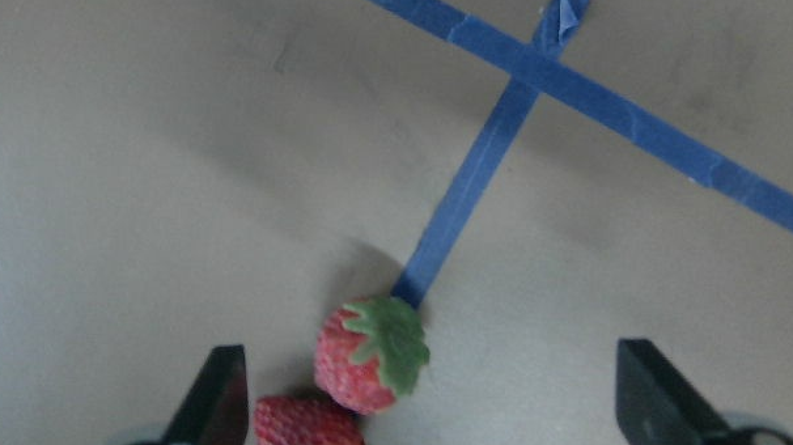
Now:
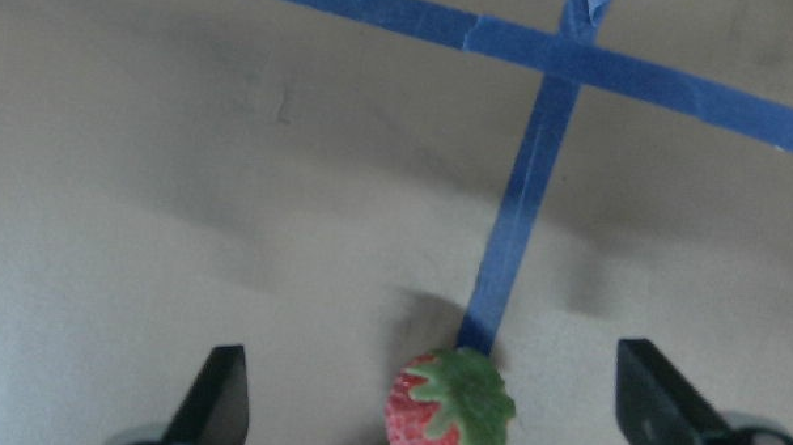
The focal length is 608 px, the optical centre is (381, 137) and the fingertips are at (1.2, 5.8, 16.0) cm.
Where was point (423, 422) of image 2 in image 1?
[350, 349]
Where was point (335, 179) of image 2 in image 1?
[314, 131]
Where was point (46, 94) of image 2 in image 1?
[69, 2]
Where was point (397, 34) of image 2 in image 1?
[393, 15]
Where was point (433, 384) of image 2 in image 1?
[364, 319]
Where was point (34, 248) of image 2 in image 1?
[27, 139]
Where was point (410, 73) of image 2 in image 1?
[397, 51]
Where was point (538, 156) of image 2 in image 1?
[492, 146]
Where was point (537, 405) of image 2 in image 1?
[448, 362]
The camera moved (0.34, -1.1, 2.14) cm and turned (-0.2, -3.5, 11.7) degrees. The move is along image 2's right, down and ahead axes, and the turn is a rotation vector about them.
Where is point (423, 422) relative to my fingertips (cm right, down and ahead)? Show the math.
Same point in image 1: (350, 349)
Lens distortion: small
With the camera's turn undone = (350, 349) rotated by (0.2, 3.5, -11.7) degrees = (430, 345)
Disparity in y = 345 - 422 = -77 px
Pixels from centre = 345 - 137 = 208 px
Depth = (focal length * move down - pixels from centre * move ahead) / disparity = (608 * (-1.1) - 208 * 2.14) / (-77) = (-668.8 - 445.12) / (-77) = -1113.92 / (-77) = 14.5 cm
Right of the camera = (x - centre x) * depth / focal length = (423 - 381) * 14.5 / 608 = 1.0 cm
Down from the camera = (y - centre y) * depth / focal length = (422 - 137) * 14.5 / 608 = 6.8 cm
Offset = (right, down, depth) - fingertips = (1.0, 6.8, 14.5) - (1.2, 5.8, 16.0) = (-0.2, 1.0, -1.5) cm
If I closed now, would that point be between the fingertips? yes
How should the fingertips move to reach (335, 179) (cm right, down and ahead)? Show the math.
Same point in image 1: (314, 131)
Lens distortion: small
With the camera's turn undone = (314, 131) rotated by (0.2, 3.5, -11.7) degrees = (351, 139)
Disparity in y = 139 - 179 = -40 px
Pixels from centre = 139 - 137 = 2 px
Depth = (focal length * move down - pixels from centre * move ahead) / disparity = (608 * (-1.1) - 2 * 2.14) / (-40) = (-668.8 - 4.28) / (-40) = -673.08 / (-40) = 16.8 cm
Right of the camera = (x - centre x) * depth / focal length = (335 - 381) * 16.8 / 608 = -1.3 cm
Down from the camera = (y - centre y) * depth / focal length = (179 - 137) * 16.8 / 608 = 1.2 cm
Offset = (right, down, depth) - fingertips = (-1.3, 1.2, 16.8) - (1.2, 5.8, 16.0) = (-2.5, -4.6, 0.8) cm
If I closed now, would that point be between the fingertips? no
